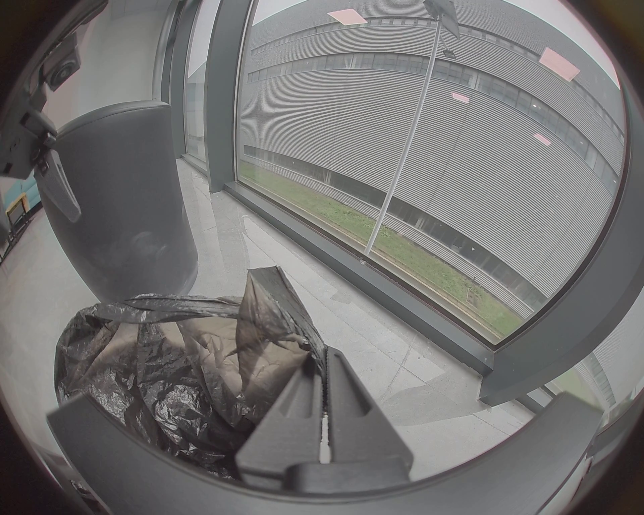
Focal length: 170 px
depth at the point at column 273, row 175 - 0.680 m.
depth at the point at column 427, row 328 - 0.403 m.
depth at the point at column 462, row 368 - 0.341 m.
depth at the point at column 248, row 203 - 0.748 m.
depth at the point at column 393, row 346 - 0.386 m.
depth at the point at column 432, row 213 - 0.362 m.
